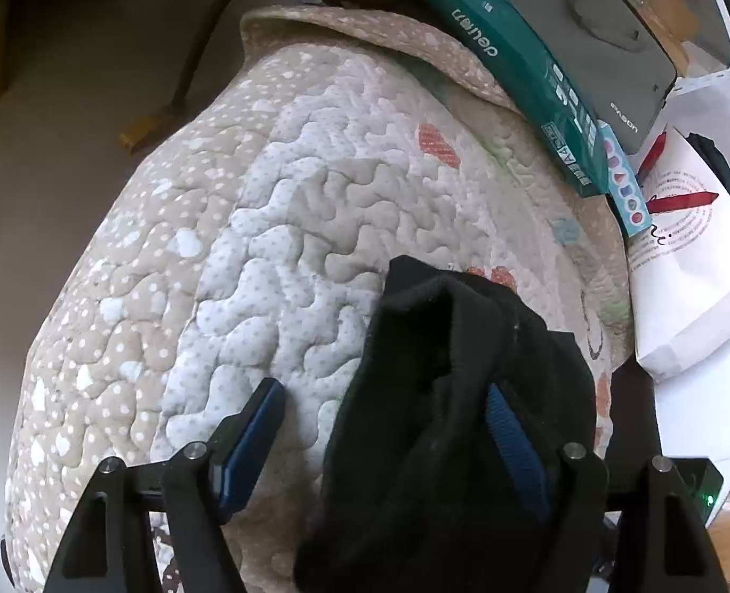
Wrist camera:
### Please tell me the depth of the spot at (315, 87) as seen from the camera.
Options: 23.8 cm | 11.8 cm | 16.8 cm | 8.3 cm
16.8 cm

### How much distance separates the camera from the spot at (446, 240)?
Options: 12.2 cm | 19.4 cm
19.4 cm

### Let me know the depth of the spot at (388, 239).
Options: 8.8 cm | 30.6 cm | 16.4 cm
16.4 cm

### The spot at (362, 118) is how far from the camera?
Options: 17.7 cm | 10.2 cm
17.7 cm

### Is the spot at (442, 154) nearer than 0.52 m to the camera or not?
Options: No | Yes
Yes

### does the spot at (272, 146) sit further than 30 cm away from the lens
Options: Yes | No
No

